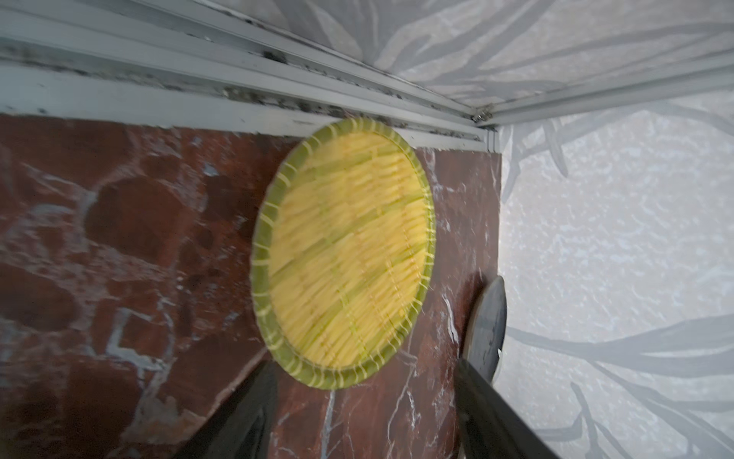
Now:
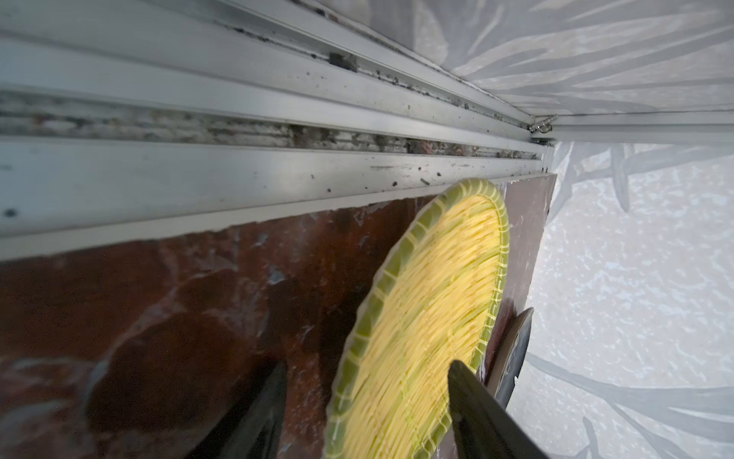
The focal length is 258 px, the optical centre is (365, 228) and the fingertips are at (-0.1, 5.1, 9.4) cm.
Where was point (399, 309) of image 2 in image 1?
[320, 217]
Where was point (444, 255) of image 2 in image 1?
[362, 186]
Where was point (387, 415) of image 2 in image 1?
[326, 313]
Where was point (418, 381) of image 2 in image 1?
[359, 298]
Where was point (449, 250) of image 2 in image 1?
[366, 183]
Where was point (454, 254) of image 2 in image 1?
[374, 188]
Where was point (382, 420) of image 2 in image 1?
[319, 314]
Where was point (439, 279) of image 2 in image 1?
[364, 208]
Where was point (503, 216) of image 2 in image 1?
[413, 159]
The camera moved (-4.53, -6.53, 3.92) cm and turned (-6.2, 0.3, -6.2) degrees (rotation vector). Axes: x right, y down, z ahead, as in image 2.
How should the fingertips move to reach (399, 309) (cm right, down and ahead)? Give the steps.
Match in image 1: (320, 217)
Lens distortion: small
With the camera's turn undone = (320, 217) rotated by (6.2, -0.3, 6.2) degrees = (321, 184)
Shift in y = 184 - 309 = -125 px
Pixels from centre = 184 - 228 = -44 px
Depth = (focal length * move down - pixels from centre * move ahead) / shift = (258 * (-6.53) - (-44) * 3.92) / (-125) = (-1684.74 - (-172.48)) / (-125) = -1512.26 / (-125) = 12.1 cm
Right of the camera ≈ 1.6 cm
Down from the camera ≈ 3.6 cm
From the fingertips = (right, down, depth) - fingertips = (1.6, 3.6, 12.1) - (-0.1, 5.1, 9.4) = (1.7, -1.5, 2.7) cm
Between the fingers? no
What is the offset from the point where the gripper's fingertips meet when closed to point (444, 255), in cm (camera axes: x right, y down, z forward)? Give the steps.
Match in image 1: (362, 186)
Lens distortion: small
With the camera's turn undone = (362, 186) rotated by (6.2, -0.3, 6.2) degrees = (367, 157)
Shift in y = 157 - 255 = -98 px
Pixels from centre = 157 - 228 = -71 px
Depth = (focal length * move down - pixels from centre * move ahead) / shift = (258 * (-6.53) - (-71) * 3.92) / (-98) = (-1684.74 - (-278.32)) / (-98) = -1406.42 / (-98) = 14.4 cm
Right of the camera = (x - centre x) * depth / focal length = (444 - 365) * 14.4 / 258 = 4.4 cm
Down from the camera = (y - centre y) * depth / focal length = (255 - 228) * 14.4 / 258 = 1.5 cm
From the fingertips = (right, down, depth) - fingertips = (4.4, 1.5, 14.4) - (-0.1, 5.1, 9.4) = (4.5, -3.6, 5.0) cm
Between the fingers? no
